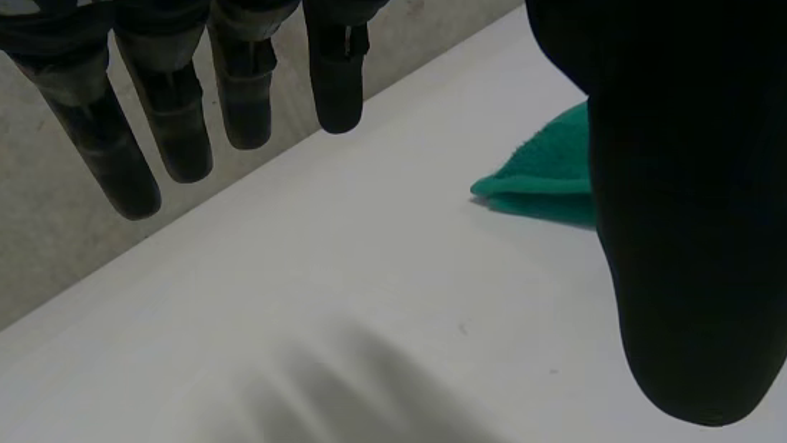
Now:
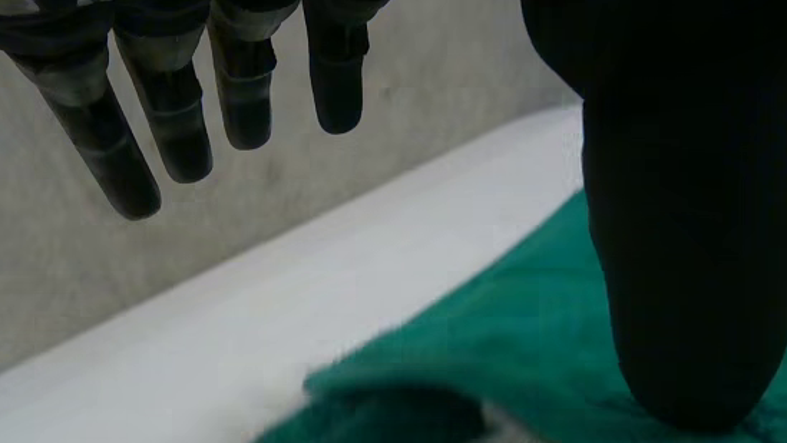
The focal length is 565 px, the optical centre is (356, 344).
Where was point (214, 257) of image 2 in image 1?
[367, 89]
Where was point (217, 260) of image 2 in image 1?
[370, 92]
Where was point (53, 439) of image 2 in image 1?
[294, 224]
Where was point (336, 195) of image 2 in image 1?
[472, 22]
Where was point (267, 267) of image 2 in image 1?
[425, 90]
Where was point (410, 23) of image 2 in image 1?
out of view
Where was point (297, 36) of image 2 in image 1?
out of view
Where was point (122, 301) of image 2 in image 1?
[295, 133]
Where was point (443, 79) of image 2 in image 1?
out of view
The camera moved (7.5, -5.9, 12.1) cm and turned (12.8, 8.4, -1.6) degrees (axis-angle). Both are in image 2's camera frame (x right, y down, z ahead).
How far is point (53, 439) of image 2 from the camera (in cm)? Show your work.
Same point in image 1: (294, 224)
Lens distortion: small
Corrected for the turn = (294, 224) rotated by (-12.8, -8.4, 1.6) degrees = (212, 348)
Parallax in x = 212 - 53 = 159 px
Pixels from centre = 212 - 356 = -144 px
Depth = (focal length · move right - pixels from centre · move ahead) / parallax = (565 · 7.5 - (-144) · 12.1) / 159 = (4237.5 - (-1742.4)) / 159 = 5979.9 / 159 = 37.6 cm
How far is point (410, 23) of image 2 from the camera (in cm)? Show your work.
Same point in image 1: out of view, so can't triangulate
Depth ≈ 73.8 cm
